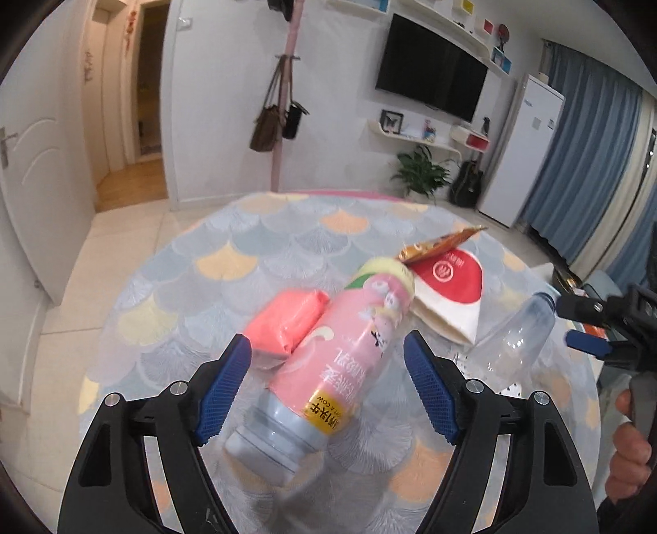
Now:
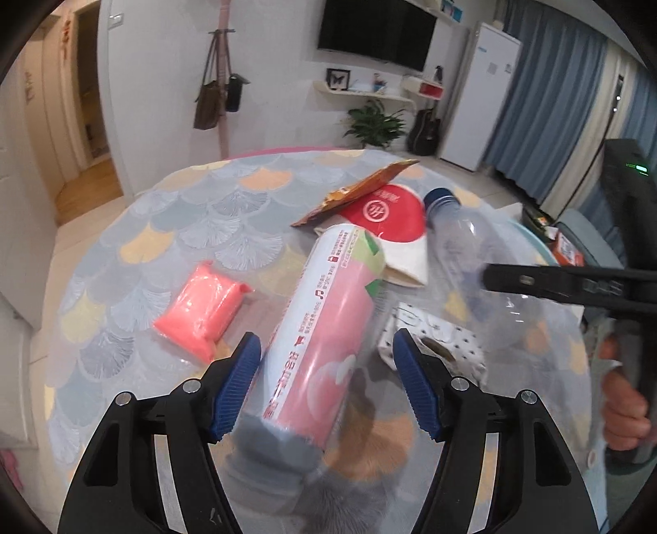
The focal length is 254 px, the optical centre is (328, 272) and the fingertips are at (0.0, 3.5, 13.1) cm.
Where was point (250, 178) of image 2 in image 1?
[330, 218]
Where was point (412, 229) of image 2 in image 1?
[471, 293]
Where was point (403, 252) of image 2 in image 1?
[461, 312]
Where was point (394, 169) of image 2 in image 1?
[465, 235]
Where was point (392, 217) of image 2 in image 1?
[455, 279]
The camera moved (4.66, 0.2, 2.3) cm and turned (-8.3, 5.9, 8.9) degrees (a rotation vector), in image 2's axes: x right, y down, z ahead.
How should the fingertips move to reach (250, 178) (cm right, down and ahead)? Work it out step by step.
Match in image 1: (330, 218)
Lens distortion: too large to triangulate
Estimated depth ≈ 26.1 cm
Right of the camera ≈ -8.8 cm
Down from the camera ≈ -10.5 cm
Offset = (right, down, depth) - fingertips = (-8.8, -10.5, 26.1) - (0.0, 3.5, 13.1) = (-8.8, -14.0, 13.0) cm
Is that point where the fingertips would close? no
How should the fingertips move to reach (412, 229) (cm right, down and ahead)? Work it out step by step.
Match in image 1: (471, 293)
Lens distortion: too large to triangulate
Estimated depth ≈ 19.3 cm
Right of the camera ≈ 6.7 cm
Down from the camera ≈ -3.4 cm
Offset = (right, down, depth) - fingertips = (6.7, -3.4, 19.3) - (0.0, 3.5, 13.1) = (6.7, -6.9, 6.2) cm
Is that point where the fingertips would close? no
